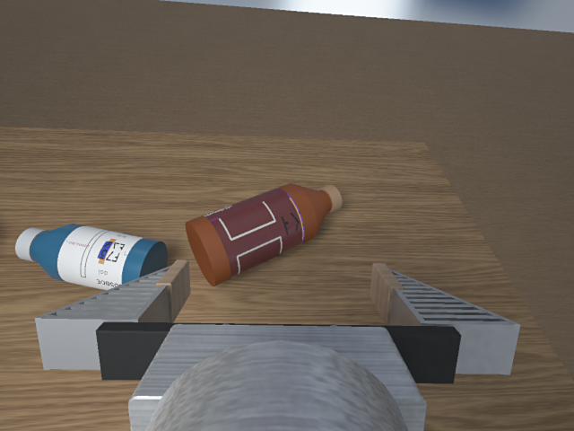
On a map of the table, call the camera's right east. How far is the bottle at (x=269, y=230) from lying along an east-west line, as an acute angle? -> 34°
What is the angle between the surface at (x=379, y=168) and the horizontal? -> 0°
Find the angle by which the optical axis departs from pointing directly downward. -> 45°
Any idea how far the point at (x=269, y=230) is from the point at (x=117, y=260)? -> 5.1 inches
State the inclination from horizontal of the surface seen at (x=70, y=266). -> 57°
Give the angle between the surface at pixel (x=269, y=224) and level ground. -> 36°
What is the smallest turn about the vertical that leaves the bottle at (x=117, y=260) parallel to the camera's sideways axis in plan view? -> 10°
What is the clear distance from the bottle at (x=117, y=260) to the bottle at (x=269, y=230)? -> 0.9 inches
